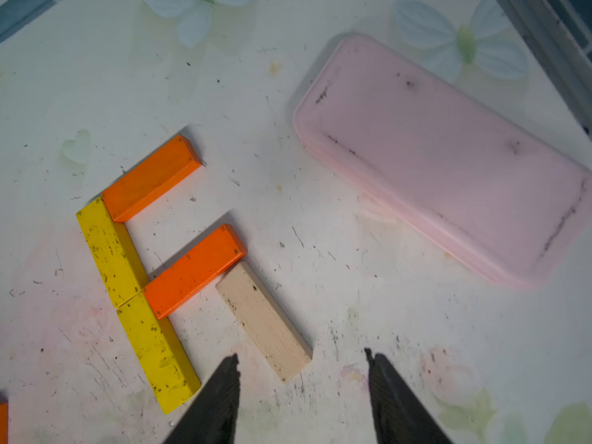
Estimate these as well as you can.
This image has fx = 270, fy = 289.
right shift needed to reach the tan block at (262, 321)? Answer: No.
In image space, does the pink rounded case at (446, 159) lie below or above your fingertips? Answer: In the picture, the pink rounded case at (446, 159) is above the fingertips.
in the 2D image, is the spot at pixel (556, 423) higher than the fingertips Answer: No.
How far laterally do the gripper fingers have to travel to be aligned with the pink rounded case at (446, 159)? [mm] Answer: Should be 99 millimetres to the right.
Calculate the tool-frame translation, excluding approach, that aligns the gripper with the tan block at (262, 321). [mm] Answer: You'd move 28 millimetres to the left and 78 millimetres down.
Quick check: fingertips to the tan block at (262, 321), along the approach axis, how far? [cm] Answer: 9.0 centimetres forward.
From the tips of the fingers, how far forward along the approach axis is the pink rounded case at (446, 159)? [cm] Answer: I'd say 11.5 centimetres.
